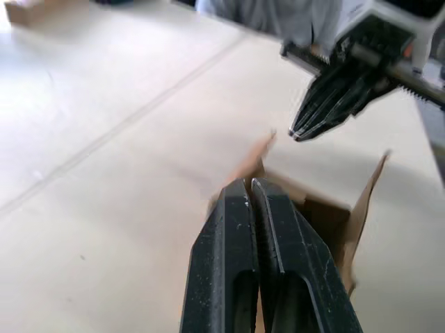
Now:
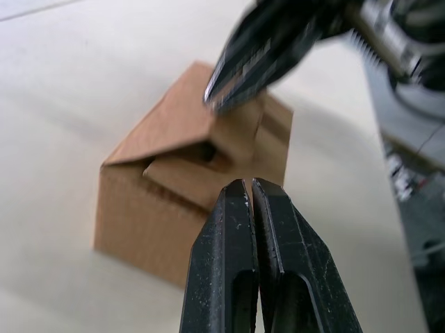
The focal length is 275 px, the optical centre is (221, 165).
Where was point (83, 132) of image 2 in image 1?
[169, 219]
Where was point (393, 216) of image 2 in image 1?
out of view
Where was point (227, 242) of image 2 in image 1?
on the gripper
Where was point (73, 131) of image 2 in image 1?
[161, 219]
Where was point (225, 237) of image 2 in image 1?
on the gripper
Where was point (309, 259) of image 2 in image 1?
on the gripper
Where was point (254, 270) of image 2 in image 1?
on the gripper
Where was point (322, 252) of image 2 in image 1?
on the gripper
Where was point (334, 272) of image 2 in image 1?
on the gripper
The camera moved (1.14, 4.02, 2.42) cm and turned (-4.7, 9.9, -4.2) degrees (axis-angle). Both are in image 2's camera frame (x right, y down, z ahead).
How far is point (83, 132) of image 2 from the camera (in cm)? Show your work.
In image 1: (169, 219)
Lens distortion: small
Corrected for the turn = (169, 219) rotated by (4.7, -9.9, 4.2) degrees = (115, 192)
Shift in y = 192 - 132 = 60 px
Pixels from centre = 192 - 165 = 27 px
Depth = (focal length × move down - pixels from centre × move ahead) / shift = (275 × 4.02 - 27 × 2.42) / 60 = (1105.5 - 65.34) / 60 = 1040.16 / 60 = 17.3 cm
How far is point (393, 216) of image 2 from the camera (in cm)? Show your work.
In image 1: out of view, so can't triangulate
Depth by eye ≈ 24.1 cm
